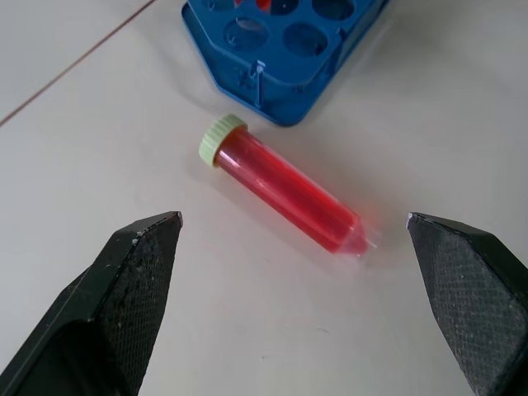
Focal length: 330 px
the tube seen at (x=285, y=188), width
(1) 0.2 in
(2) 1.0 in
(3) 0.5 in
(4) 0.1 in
2
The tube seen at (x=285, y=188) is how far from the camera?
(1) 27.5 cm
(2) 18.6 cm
2
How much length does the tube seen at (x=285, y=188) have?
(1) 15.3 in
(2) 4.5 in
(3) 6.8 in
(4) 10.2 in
2
